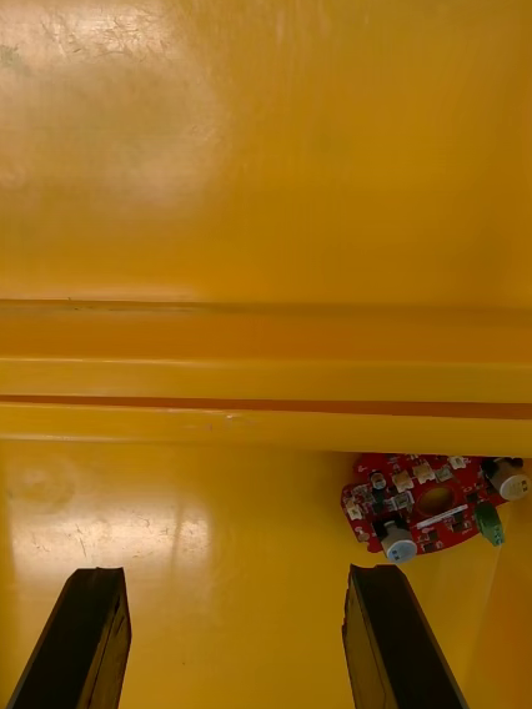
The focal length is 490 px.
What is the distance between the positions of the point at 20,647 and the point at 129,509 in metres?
0.124

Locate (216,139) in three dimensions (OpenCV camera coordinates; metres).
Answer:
(-0.021, -0.091, 0.205)

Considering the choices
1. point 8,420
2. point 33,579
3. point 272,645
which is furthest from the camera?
point 272,645

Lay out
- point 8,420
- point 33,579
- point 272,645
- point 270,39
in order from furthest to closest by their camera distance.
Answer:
1. point 272,645
2. point 33,579
3. point 270,39
4. point 8,420

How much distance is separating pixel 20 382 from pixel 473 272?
0.647 ft

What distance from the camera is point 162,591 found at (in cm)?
27.9

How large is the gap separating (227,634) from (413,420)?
0.197 meters

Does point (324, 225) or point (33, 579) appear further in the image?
point (33, 579)

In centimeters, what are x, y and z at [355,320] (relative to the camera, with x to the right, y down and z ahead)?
(3.9, -1.5, 21.9)

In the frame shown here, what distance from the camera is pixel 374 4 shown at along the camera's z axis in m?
0.192

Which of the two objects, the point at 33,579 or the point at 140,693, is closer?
the point at 33,579

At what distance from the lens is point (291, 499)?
0.263 metres

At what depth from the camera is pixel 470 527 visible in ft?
0.879

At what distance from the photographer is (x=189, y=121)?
202 millimetres

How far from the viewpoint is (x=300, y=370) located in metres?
0.171

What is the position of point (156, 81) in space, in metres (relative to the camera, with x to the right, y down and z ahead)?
(-0.045, -0.112, 0.197)

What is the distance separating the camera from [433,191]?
0.217 metres

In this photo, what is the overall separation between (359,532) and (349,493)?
0.090 feet

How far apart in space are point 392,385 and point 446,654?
0.748ft

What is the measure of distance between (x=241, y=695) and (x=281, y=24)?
0.366 metres

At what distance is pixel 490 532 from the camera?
25.7 cm

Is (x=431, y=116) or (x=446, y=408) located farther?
(x=431, y=116)

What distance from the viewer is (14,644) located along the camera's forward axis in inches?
11.34
